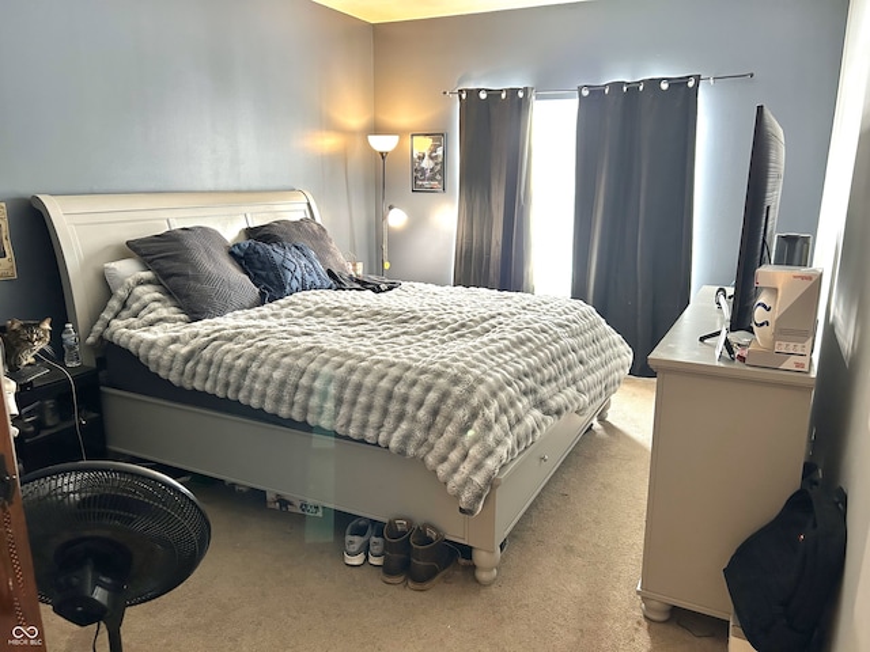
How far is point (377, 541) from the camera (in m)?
2.201
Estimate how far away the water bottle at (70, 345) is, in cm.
261.3
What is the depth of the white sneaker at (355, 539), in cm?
220.9
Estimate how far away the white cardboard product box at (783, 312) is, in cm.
161.5
